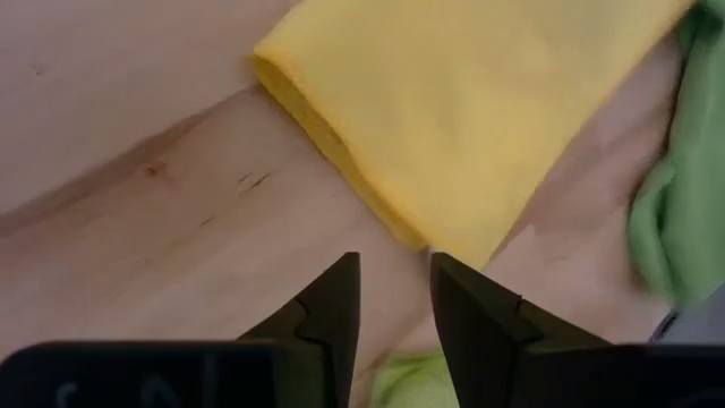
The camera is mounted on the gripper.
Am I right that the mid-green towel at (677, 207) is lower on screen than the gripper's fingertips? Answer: no
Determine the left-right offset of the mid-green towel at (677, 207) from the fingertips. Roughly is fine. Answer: right: 9 in
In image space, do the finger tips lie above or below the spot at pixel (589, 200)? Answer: below
